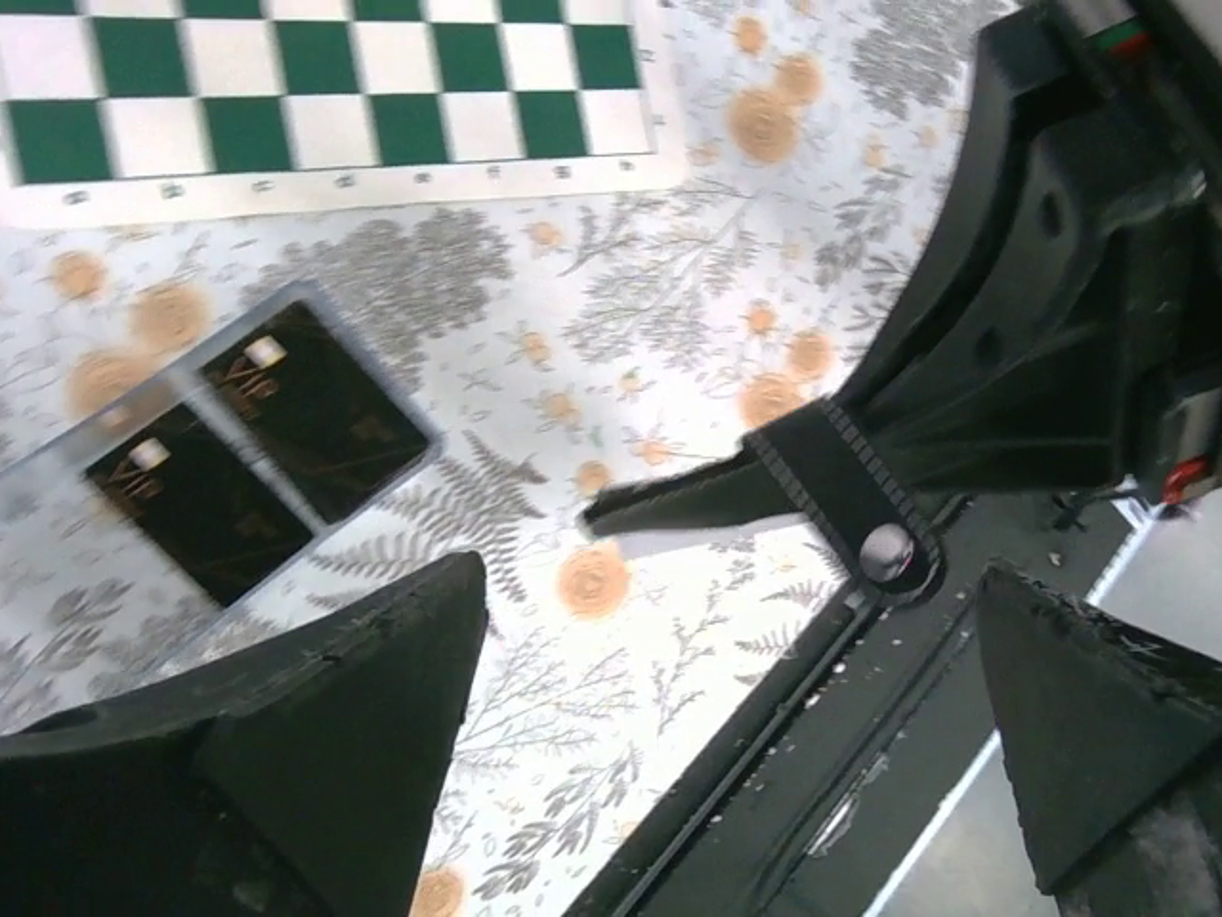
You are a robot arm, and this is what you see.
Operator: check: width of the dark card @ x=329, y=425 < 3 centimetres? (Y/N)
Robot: N
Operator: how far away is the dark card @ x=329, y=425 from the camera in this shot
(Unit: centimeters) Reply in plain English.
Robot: In camera coordinates, the dark card @ x=329, y=425 has a depth of 37.5 centimetres.
